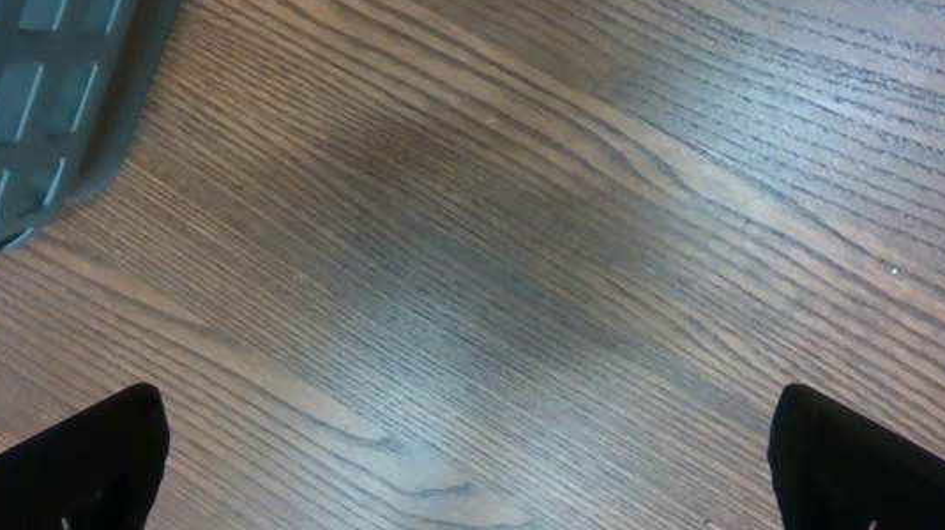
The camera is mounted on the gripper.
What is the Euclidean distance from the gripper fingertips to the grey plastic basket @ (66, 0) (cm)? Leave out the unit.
16
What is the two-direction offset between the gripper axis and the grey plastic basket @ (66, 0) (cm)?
left: 11 and up: 6
